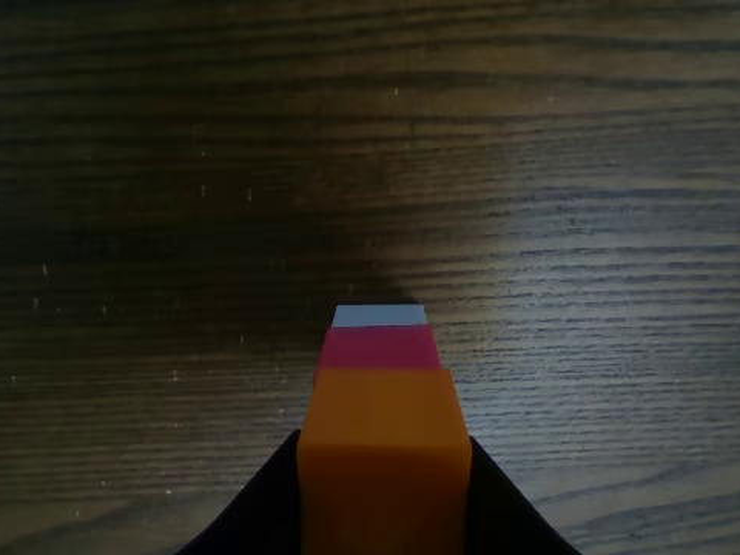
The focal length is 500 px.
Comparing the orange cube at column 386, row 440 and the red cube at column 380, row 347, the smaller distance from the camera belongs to the orange cube.
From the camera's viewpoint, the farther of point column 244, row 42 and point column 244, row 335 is point column 244, row 335.
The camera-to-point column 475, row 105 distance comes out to 13.5 cm.
